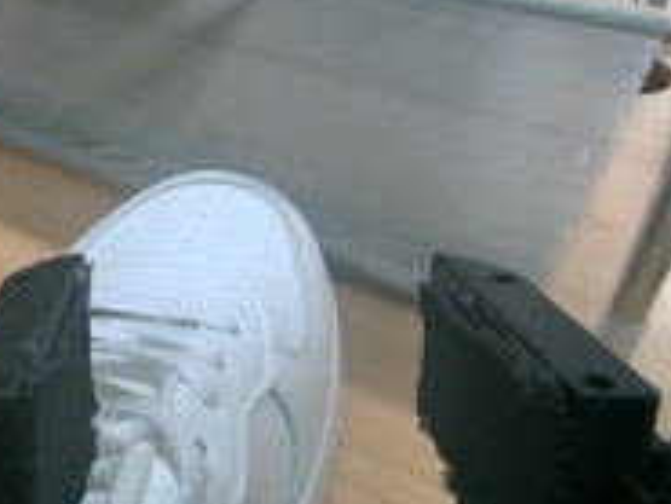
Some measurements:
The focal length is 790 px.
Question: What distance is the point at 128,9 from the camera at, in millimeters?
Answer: ~462 millimeters.

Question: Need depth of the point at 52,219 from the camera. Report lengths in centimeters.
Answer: ~31.8 centimeters.

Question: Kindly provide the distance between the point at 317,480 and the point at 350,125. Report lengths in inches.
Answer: ~8.2 inches.

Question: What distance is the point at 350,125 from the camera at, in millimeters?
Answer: ~378 millimeters.

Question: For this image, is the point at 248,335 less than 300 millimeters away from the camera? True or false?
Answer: True.

